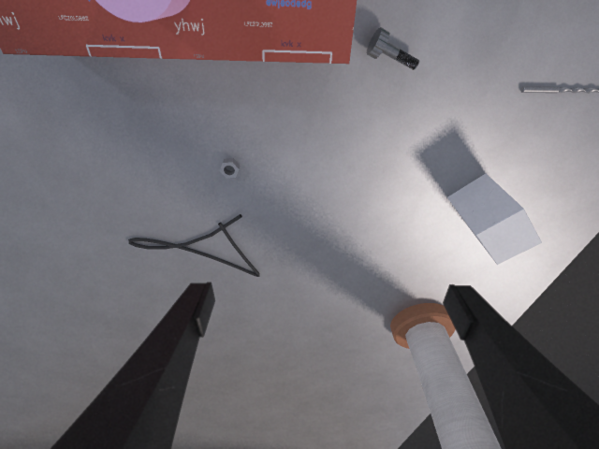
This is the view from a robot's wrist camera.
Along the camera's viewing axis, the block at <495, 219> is 0.271 meters out.
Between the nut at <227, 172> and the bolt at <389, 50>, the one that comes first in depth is the bolt.
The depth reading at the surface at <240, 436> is 0.713 meters.
